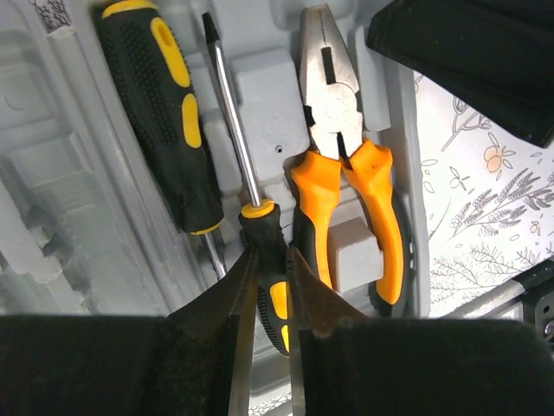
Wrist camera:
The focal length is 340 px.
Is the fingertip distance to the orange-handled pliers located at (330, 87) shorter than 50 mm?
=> no
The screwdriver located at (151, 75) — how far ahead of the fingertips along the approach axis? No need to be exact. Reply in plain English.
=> The approach-axis offset between the TCP and the screwdriver located at (151, 75) is 22 mm.
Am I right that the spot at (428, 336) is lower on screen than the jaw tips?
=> Yes.
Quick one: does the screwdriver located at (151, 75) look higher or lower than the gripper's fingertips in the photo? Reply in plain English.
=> The screwdriver located at (151, 75) is higher in the photo.
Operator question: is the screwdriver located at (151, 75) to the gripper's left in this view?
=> yes
